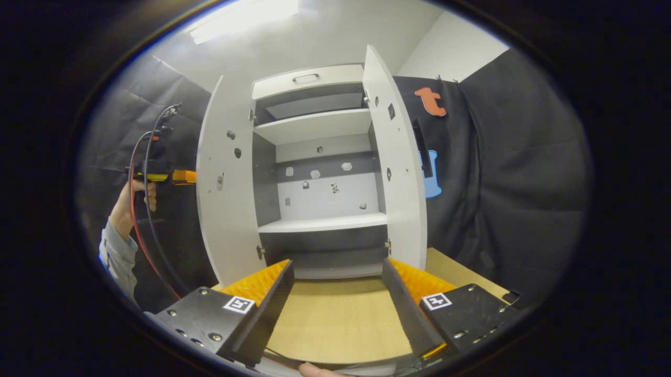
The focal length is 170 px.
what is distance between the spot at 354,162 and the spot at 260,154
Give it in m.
0.441
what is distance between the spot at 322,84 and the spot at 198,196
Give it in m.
0.614
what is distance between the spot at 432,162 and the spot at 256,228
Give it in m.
0.940
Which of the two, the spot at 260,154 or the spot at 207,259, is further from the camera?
spot at 207,259
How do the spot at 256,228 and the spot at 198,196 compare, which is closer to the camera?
spot at 198,196
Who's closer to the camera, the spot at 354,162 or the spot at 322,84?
spot at 322,84
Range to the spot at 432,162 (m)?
0.827
